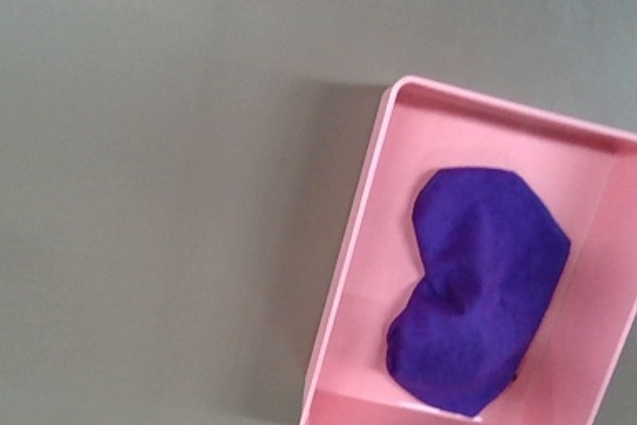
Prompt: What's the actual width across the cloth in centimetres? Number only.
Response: 12.1

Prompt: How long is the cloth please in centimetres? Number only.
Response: 23.5

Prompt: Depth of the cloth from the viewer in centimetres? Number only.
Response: 57.0

